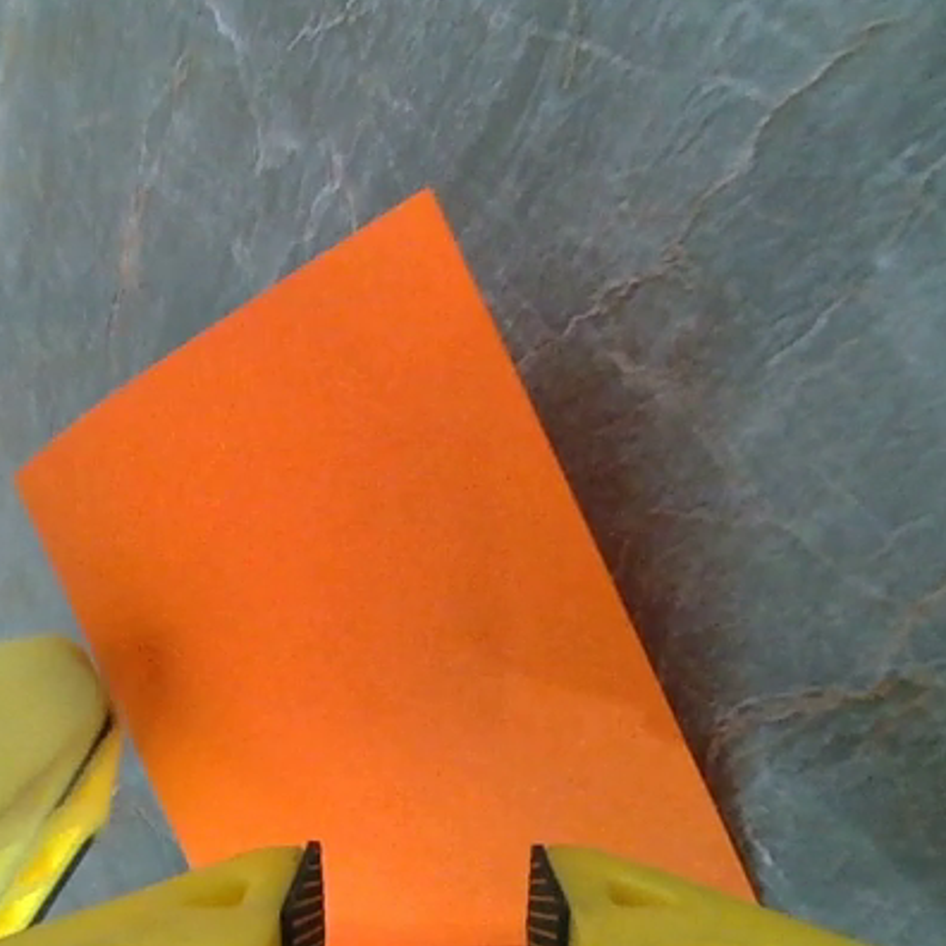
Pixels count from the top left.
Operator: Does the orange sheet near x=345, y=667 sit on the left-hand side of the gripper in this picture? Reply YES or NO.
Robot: YES.
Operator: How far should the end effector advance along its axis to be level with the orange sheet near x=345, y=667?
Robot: ~1.6 in.
